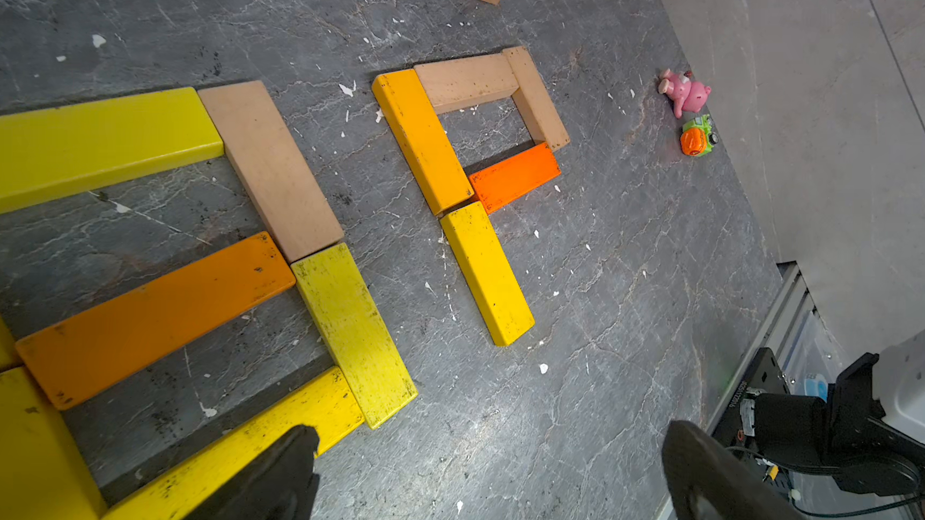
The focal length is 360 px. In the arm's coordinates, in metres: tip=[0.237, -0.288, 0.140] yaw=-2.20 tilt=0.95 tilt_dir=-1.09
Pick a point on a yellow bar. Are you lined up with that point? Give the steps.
Yellow bar: at (330, 284)
Going straight down, the gripper lands at: (376, 420)
Error right in the image ≈ -0.031 m
Error up in the image ≈ 0.061 m
Image right, in the arm's axes = (cos(yaw), sin(yaw)) = (cos(-2.20), sin(-2.20)) = (-0.589, -0.808)
Image up, in the arm's axes = (-sin(yaw), cos(yaw)) = (0.808, -0.589)
Move = error right × image right + error up × image up = -0.031 × (-0.589, -0.808) + 0.061 × (0.808, -0.589) = (0.068, -0.011) m
New position = tip + move = (0.237, -0.288) + (0.068, -0.011) = (0.305, -0.299) m
Distance to move = √(0.068² + (-0.011)²) = 0.069 m
Lined up (within 0.02 m)? 0.069 ≥ 0.02, so no
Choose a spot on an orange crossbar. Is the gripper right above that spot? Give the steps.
Orange crossbar: at (83, 353)
Going straight down, the gripper lands at: (376, 420)
Error right in the image ≈ -0.113 m
Error up in the image ≈ 0.026 m
Image right, in the arm's axes = (cos(yaw), sin(yaw)) = (cos(-2.20), sin(-2.20)) = (-0.589, -0.808)
Image up, in the arm's axes = (-sin(yaw), cos(yaw)) = (0.808, -0.589)
Move = error right × image right + error up × image up = -0.113 × (-0.589, -0.808) + 0.026 × (0.808, -0.589) = (0.088, 0.076) m
New position = tip + move = (0.237, -0.288) + (0.088, 0.076) = (0.325, -0.212) m
Distance to move = √(0.088² + 0.076²) = 0.116 m
Lined up (within 0.02 m)? 0.116 ≥ 0.02, so no
